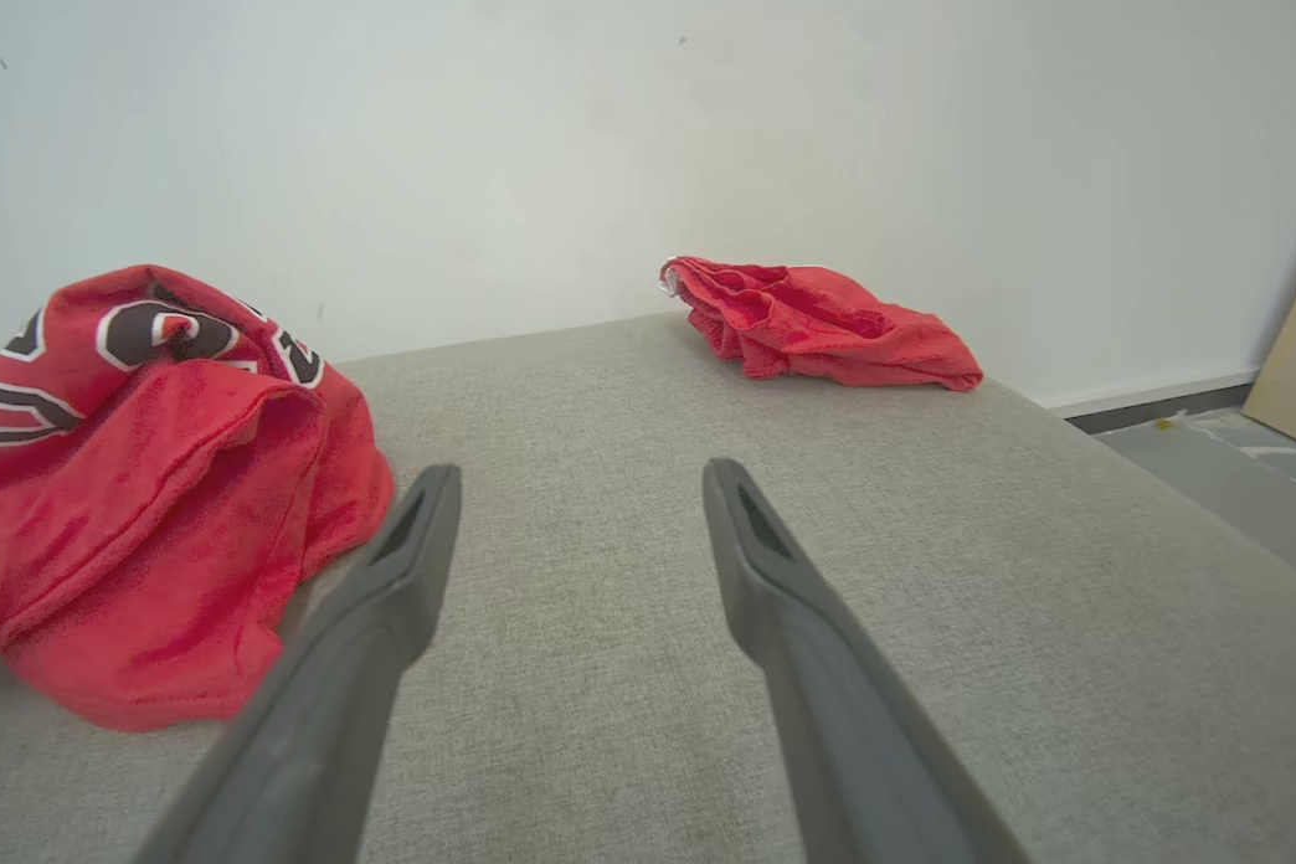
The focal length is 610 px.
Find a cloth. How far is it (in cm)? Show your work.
Position in the image: (143, 481)
Edge pixels: (10, 665), (272, 322)
Size in the image = √((272 - 10)² + (665 - 322)²) = 432 px
True size ≈ 14.2 cm
Distance from the camera = focal length × true size / size in the image = 610 × 14.2 / 432 = 20.1 cm
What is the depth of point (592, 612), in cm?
22.9
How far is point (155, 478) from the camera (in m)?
0.195
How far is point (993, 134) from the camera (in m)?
0.631
